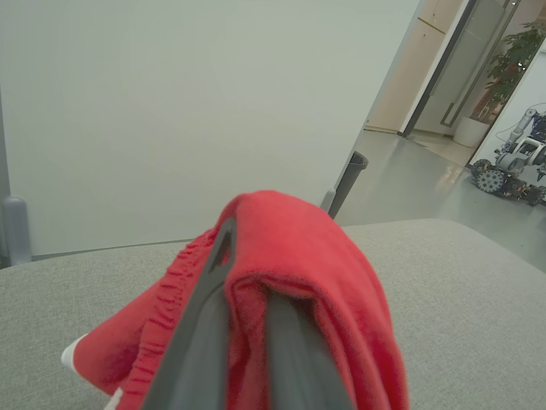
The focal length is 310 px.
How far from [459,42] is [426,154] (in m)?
1.367

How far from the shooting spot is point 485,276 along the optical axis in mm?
615

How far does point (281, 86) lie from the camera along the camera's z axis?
2.523 ft

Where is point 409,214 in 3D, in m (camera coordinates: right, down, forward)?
(0.851, 0.058, 2.020)

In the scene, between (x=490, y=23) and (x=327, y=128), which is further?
(x=490, y=23)

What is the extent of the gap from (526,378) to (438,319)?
11.5 centimetres

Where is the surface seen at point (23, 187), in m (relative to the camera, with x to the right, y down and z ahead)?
(-0.496, -0.034, 0.542)

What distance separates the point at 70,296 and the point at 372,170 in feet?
8.210

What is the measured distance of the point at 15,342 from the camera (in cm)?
23.4

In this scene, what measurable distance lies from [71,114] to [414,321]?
2.176ft

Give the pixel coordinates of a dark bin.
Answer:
(351,175)

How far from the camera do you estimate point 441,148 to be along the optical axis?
3900 millimetres

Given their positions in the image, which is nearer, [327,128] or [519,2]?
[327,128]

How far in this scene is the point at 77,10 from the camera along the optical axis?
0.452 m

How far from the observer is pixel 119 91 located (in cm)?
55.4

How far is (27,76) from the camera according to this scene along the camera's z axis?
1.499ft

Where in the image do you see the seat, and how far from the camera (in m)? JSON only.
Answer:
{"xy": [459, 302], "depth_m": 0.505}

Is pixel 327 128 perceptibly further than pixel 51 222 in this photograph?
Yes

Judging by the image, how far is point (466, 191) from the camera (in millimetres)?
2779
